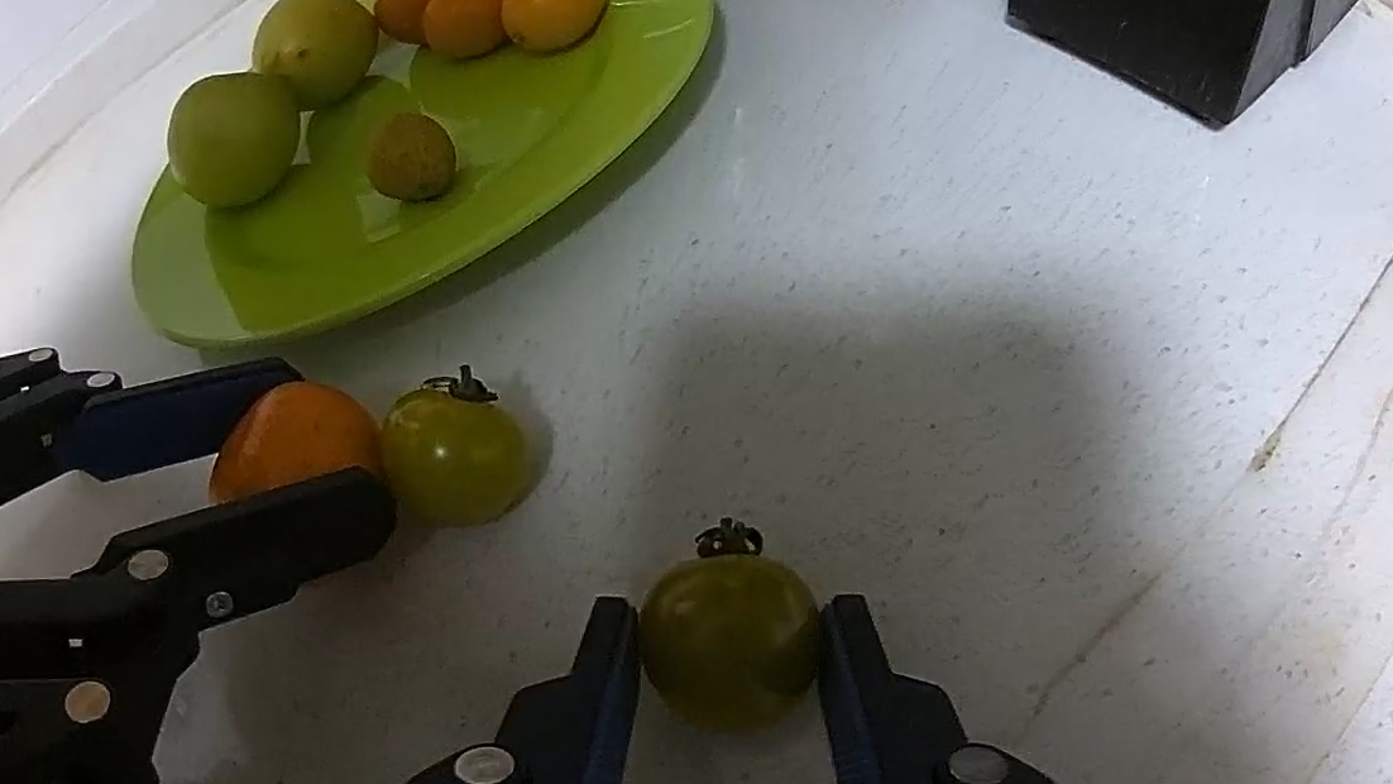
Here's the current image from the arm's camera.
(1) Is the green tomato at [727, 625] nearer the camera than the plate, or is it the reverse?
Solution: The green tomato.
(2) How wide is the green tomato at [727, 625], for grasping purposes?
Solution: 28 millimetres.
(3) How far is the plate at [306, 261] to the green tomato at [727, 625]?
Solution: 174 millimetres.
